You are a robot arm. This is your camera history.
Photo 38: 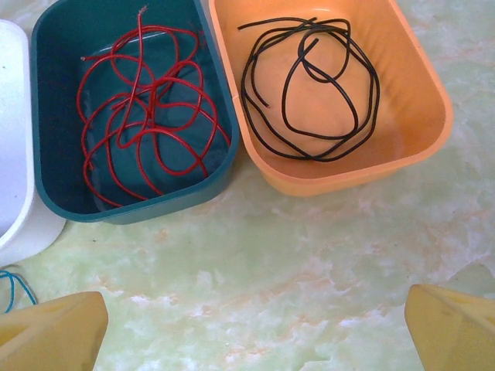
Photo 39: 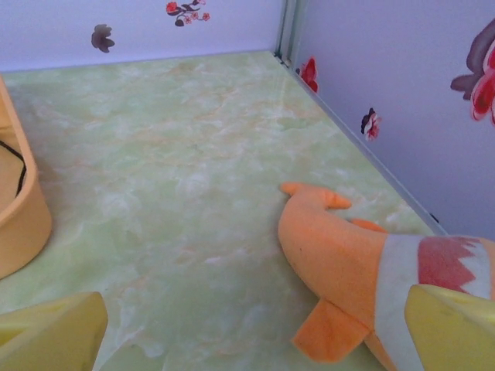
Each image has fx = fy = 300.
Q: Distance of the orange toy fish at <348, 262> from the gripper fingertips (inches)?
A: The gap is 4.3 inches.
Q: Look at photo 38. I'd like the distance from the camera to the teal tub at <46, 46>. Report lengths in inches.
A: 11.5 inches or so.
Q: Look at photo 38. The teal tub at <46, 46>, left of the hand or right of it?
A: Left, no doubt.
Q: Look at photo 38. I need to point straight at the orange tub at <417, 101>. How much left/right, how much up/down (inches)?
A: 5.7 inches right and 1.2 inches up, roughly.
